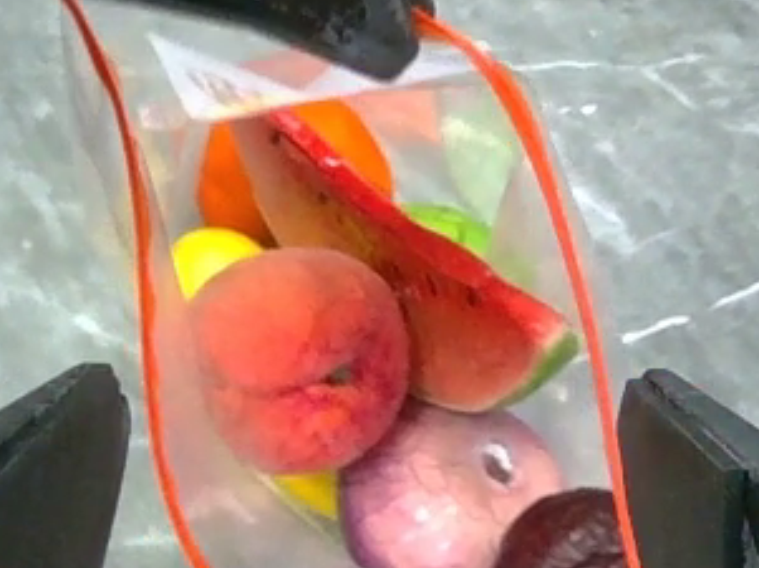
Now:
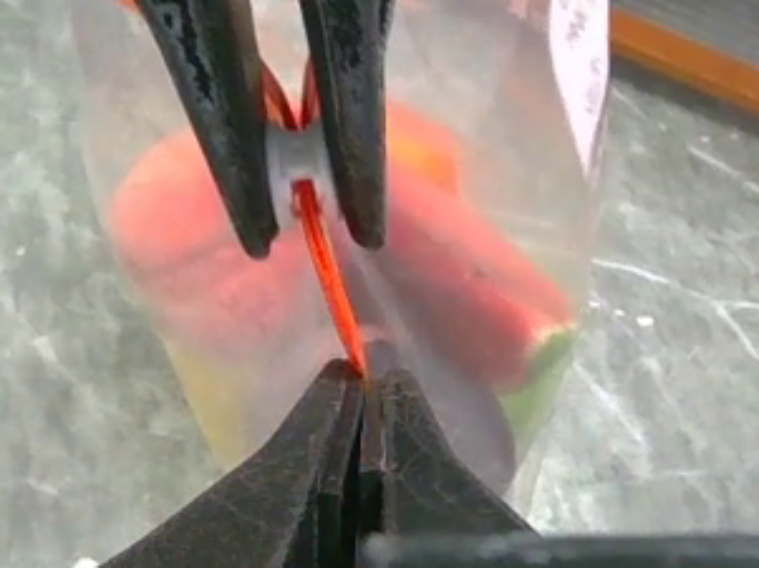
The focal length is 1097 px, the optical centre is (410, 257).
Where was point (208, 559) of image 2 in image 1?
on the gripper
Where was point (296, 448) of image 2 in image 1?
on the gripper
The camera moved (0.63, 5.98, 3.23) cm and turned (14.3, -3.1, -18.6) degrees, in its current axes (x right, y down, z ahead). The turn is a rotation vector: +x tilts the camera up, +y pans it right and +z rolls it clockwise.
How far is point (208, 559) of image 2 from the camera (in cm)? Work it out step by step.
In image 1: it moves with the camera, so can't triangulate
Depth by eye ≈ 8.1 cm
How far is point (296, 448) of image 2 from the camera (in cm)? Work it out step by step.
In image 1: it moves with the camera, so can't triangulate
Depth by eye ≈ 10.8 cm
